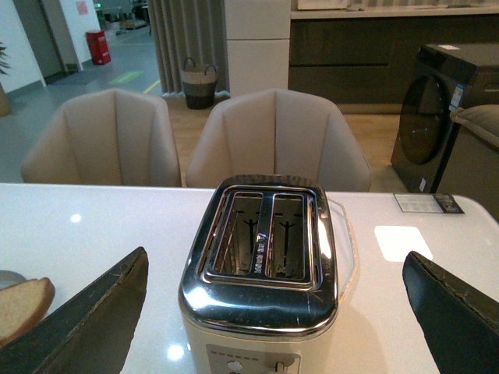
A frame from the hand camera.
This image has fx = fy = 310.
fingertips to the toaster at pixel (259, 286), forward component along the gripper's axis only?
Roughly 5.2 inches.

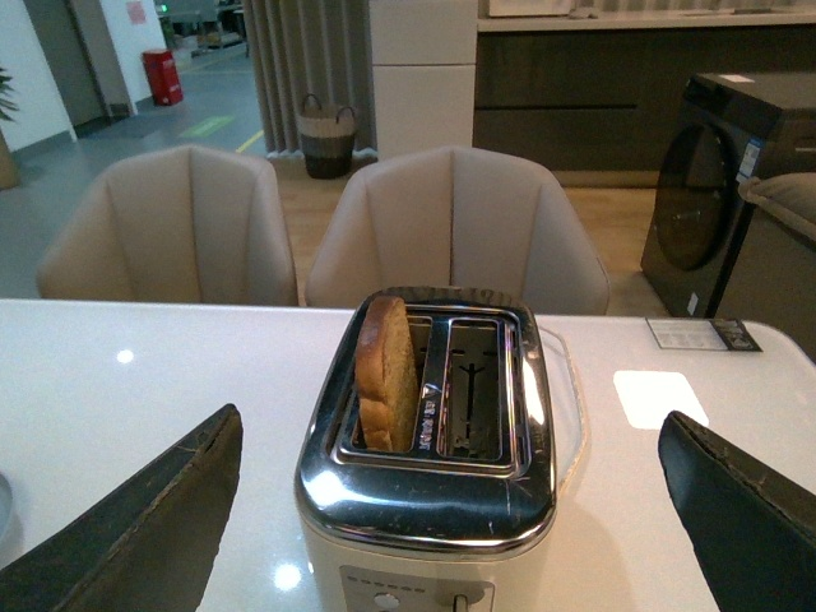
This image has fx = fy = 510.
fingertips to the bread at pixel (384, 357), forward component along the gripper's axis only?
Roughly 7.7 inches.

